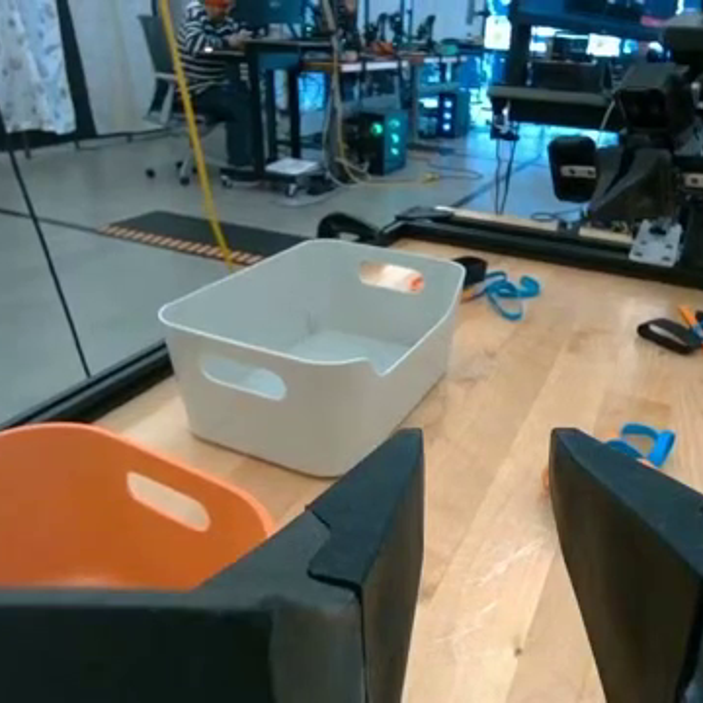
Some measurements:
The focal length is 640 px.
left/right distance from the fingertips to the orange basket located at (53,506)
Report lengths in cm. left 17.4 cm
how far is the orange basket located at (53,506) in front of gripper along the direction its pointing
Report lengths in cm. 13.7 cm
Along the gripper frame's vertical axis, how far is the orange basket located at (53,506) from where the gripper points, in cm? down 9.9 cm
